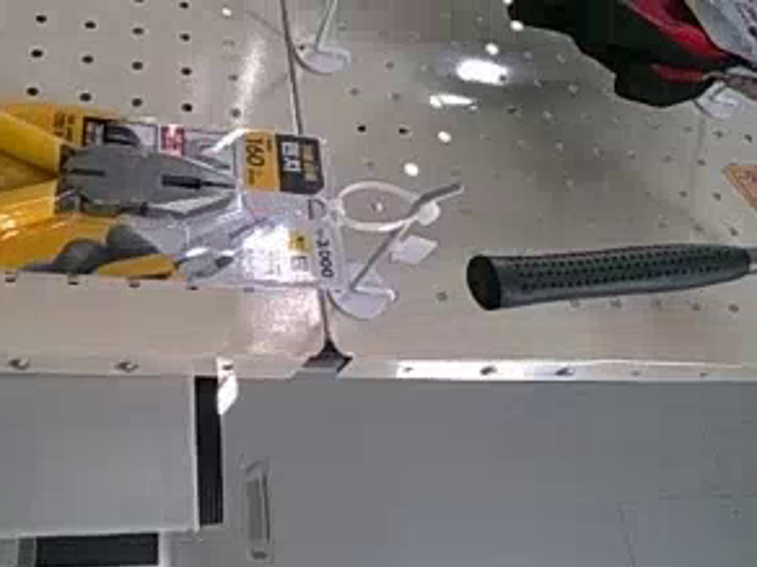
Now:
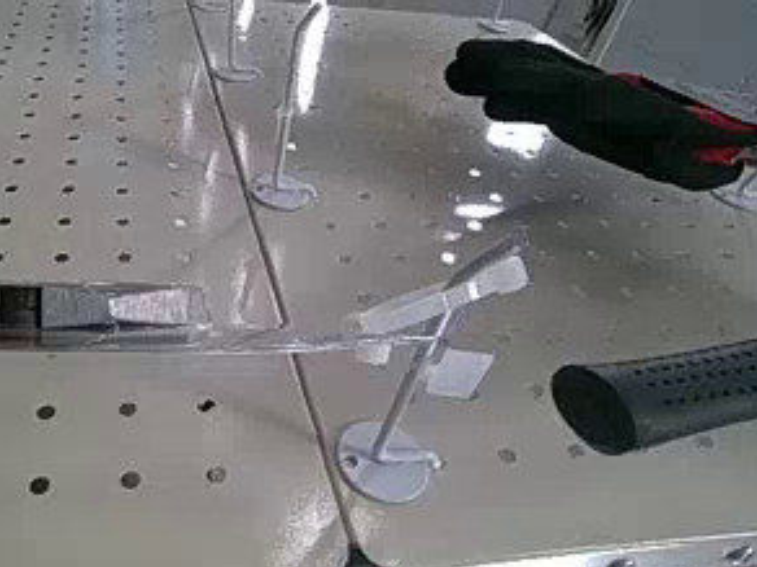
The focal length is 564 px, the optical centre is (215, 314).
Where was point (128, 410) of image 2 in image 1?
hidden
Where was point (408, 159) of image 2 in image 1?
[437, 27]
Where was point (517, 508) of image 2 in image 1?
[435, 330]
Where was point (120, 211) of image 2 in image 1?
[184, 58]
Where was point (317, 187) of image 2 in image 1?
[352, 53]
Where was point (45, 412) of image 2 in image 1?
hidden
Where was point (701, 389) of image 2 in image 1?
[548, 280]
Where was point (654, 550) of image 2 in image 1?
[511, 364]
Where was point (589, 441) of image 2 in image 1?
[477, 300]
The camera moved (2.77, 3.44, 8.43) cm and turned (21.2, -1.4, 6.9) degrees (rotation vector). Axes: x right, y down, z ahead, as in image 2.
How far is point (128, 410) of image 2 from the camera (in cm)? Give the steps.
Match in image 1: hidden, so can't triangulate
Depth by eye ≈ 20.5 cm
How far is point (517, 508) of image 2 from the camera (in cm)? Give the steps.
Match in image 1: (435, 330)
Lens distortion: small
With the camera's turn undone = (435, 330) rotated by (-21.2, 1.4, -6.9) degrees = (482, 521)
Shift in x = 482 − 517 = -35 px
Pixels from centre = 482 − 215 = 267 px
Depth = (focal length × move right − pixels from centre × move ahead) / shift = (564 × 2.77 − 267 × 8.43) / (-35) = (1562.28 − 2250.81) / (-35) = -688.53 / (-35) = 19.7 cm
